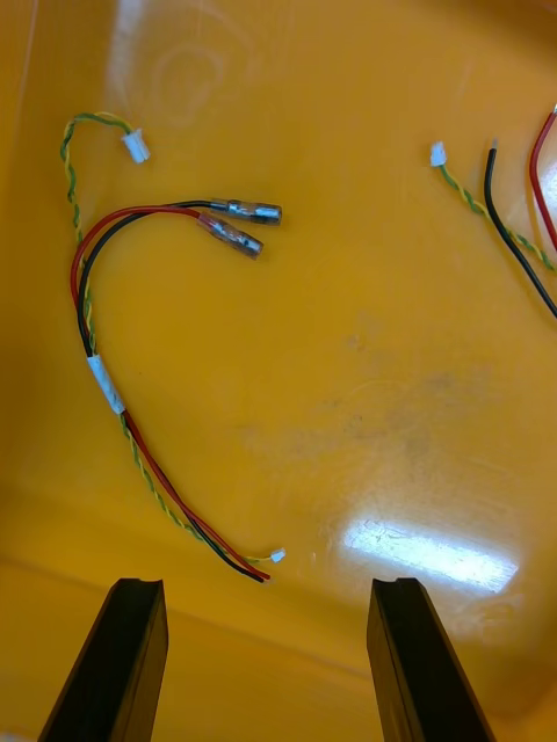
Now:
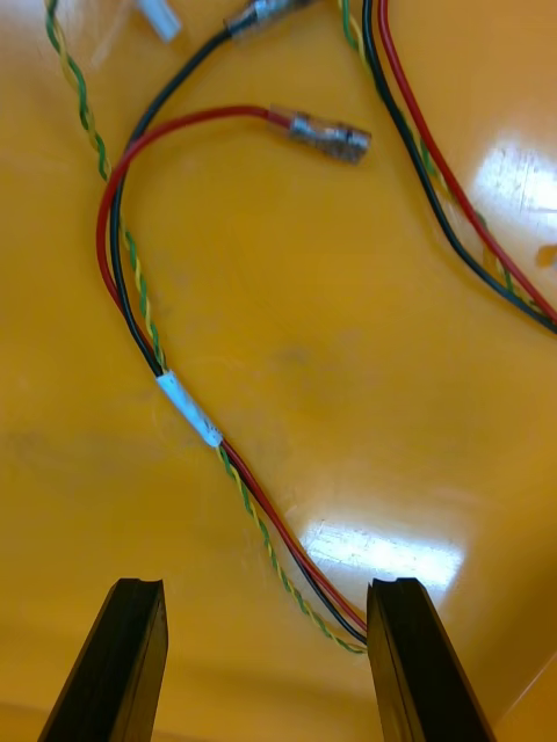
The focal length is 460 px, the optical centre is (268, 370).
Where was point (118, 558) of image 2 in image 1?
[296, 517]
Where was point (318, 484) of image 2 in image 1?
[448, 472]
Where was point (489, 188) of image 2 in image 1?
out of view
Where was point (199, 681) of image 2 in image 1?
[336, 615]
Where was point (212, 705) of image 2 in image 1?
[343, 635]
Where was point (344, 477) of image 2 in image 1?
[467, 468]
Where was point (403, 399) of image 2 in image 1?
[518, 415]
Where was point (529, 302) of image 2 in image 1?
out of view
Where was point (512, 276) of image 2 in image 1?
out of view
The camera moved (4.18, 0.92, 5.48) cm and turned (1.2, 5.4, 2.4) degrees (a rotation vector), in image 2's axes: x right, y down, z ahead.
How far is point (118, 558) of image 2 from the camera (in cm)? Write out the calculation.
In image 1: (296, 517)
Lens distortion: small
Corrected for the turn = (296, 517) rotated by (-1.2, -5.4, -2.4) degrees = (259, 527)
Shift in x = 259 − 118 = 141 px
Pixels from centre = 259 − 268 = -9 px
Depth = (focal length × move right − pixels from centre × move ahead) ÷ shift = (460 × 4.18 − (-9) × 5.48) ÷ 141 = (1922.8 − (-49.32)) ÷ 141 = 1972.12 ÷ 141 = 14.0 cm
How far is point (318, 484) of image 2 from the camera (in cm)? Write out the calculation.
In image 1: (448, 472)
Lens distortion: small
Corrected for the turn = (448, 472) rotated by (-1.2, -5.4, -2.4) degrees = (404, 472)
Shift in x = 404 − 318 = 86 px
Pixels from centre = 404 − 268 = 136 px
Depth = (focal length × move right − pixels from centre × move ahead) ÷ shift = (460 × 4.18 − 136 × 5.48) ÷ 86 = (1922.8 − 745.28) ÷ 86 = 1177.52 ÷ 86 = 13.7 cm
